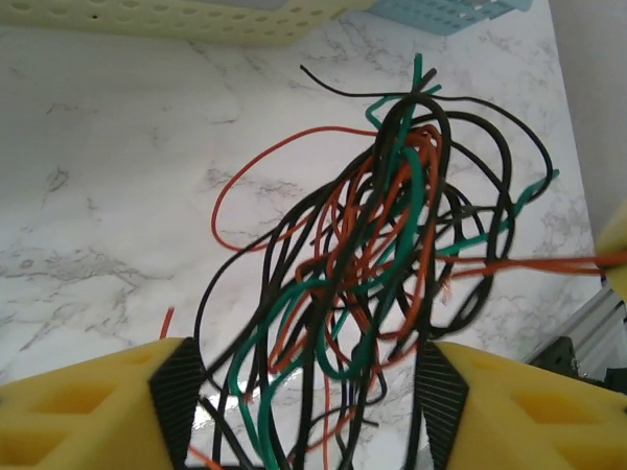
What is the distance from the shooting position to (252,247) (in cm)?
26.5

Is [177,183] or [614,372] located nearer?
[177,183]

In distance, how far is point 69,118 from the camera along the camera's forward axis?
0.689 ft

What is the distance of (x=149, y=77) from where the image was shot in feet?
0.775

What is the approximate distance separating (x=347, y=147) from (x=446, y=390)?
26.6 cm

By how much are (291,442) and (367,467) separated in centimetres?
7.9

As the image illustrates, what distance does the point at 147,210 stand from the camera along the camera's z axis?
9.08 inches

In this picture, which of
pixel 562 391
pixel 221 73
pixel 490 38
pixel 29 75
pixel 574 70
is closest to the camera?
pixel 562 391

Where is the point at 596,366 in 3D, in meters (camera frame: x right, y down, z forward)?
(0.395, 0.183, 0.570)

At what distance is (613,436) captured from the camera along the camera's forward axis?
5.8cm

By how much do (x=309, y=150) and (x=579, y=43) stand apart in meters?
0.548

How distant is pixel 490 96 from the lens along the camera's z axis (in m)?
0.458

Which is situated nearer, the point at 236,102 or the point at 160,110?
the point at 160,110

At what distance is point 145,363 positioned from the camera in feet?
0.252

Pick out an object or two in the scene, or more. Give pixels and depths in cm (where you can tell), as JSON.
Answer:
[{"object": "cables", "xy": [391, 236]}, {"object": "yellow-green basket", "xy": [171, 17], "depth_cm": 21.3}]

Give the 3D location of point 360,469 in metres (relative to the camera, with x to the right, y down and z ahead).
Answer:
(0.035, 0.179, 0.309)

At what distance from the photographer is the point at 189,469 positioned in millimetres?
234

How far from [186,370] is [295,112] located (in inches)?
9.57
